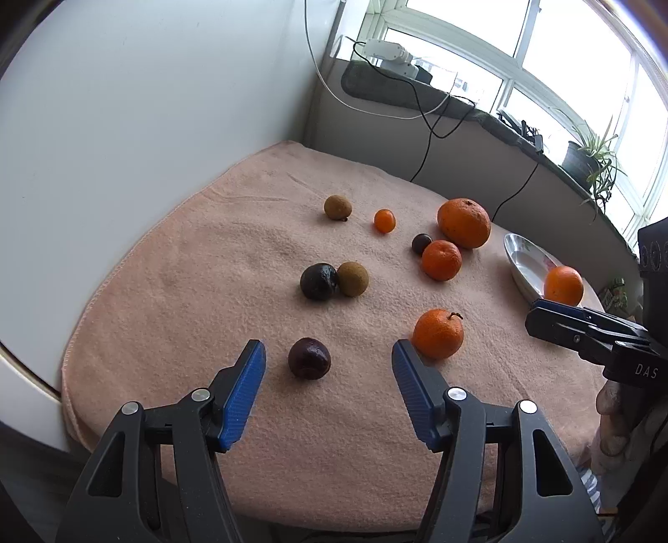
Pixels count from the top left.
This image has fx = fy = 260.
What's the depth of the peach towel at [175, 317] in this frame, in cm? 14.3
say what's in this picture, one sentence A robot gripper with blue-padded fingers faces a pinkish cloth scattered with orange, brown and dark round fruits, with a window behind.
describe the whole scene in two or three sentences Several round fruits, some orange and others brown or nearly black, are spread over a pinkish cloth, with a shiny dish off to the right. Black gripper fingers with blue pads reach in from the bottom, and part of another similar gripper shows at the right edge. Behind the cloth there are loose cables, a potted plant and a bright window.
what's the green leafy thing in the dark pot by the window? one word Plant
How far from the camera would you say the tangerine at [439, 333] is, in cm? 15.7
